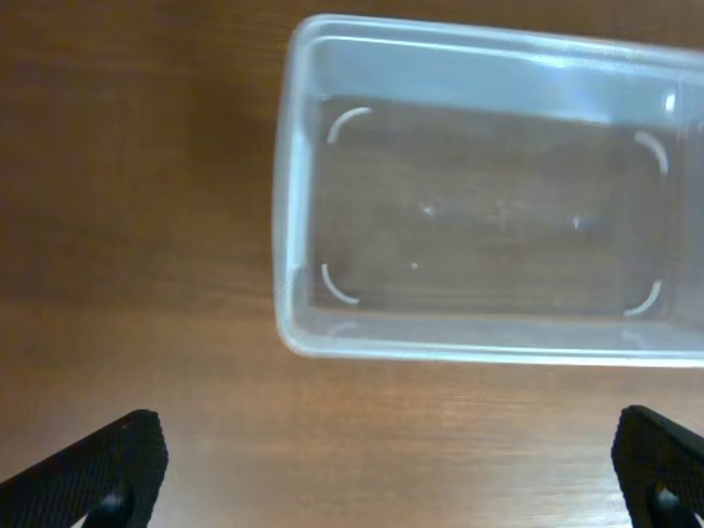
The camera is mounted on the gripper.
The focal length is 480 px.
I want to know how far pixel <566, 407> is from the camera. Somewhere near 369 mm.
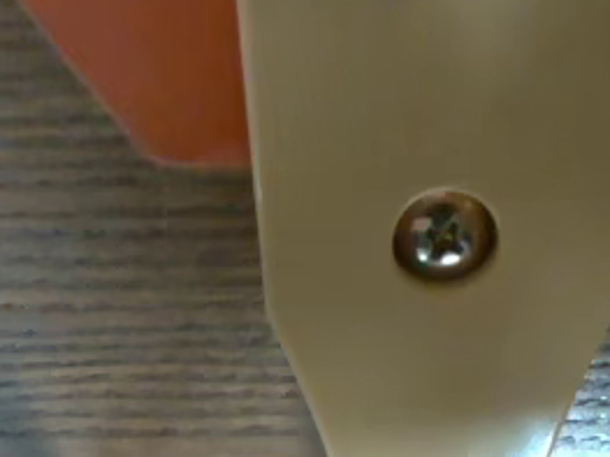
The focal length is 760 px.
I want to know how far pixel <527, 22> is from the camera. Somewhere near 60 mm.
